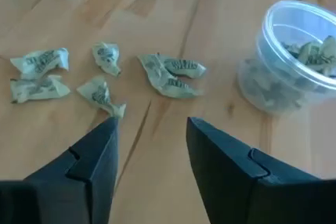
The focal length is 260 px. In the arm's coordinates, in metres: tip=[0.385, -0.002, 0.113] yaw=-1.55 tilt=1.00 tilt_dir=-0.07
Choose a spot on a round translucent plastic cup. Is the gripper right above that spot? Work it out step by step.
Round translucent plastic cup: at (312, 53)
Spot straight below the gripper: (125, 198)
Gap right in the image ≈ 0.153 m
Gap up in the image ≈ 0.108 m
Image right, in the arm's axes = (cos(yaw), sin(yaw)) = (cos(-1.55), sin(-1.55)) = (0.021, -1.000)
Image up, in the arm's axes = (-sin(yaw), cos(yaw)) = (1.000, 0.021)
Move = gap right * image right + gap up * image up = 0.153 * (0.021, -1.000) + 0.108 * (1.000, 0.021) = (0.111, -0.151) m
New position = tip + move = (0.385, -0.002) + (0.111, -0.151) = (0.496, -0.153) m
Length of the move = sqrt(0.111^2 + (-0.151)^2) = 0.187 m
Lined up (within 0.02 m)? 0.187 >= 0.02, so no
